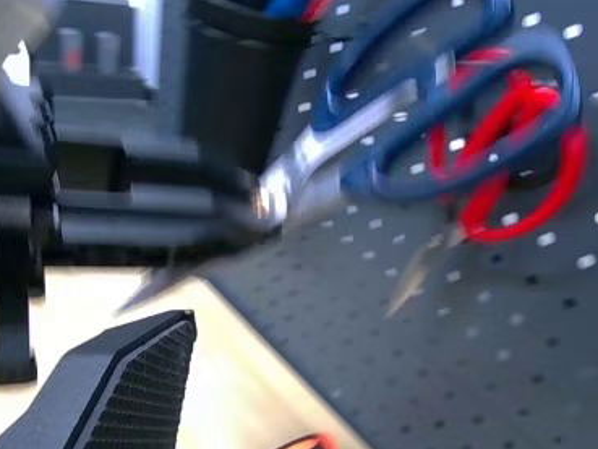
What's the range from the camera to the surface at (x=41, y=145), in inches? Roughly 7.1 in
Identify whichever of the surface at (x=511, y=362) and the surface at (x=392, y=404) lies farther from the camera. The surface at (x=392, y=404)
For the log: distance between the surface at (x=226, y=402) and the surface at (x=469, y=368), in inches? Roughly 8.1 in
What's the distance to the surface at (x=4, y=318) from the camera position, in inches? Roughly 7.3 in
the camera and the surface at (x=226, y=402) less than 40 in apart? Yes
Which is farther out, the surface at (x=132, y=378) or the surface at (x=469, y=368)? The surface at (x=469, y=368)
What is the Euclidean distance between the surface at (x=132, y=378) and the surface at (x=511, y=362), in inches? Roughly 10.7 in
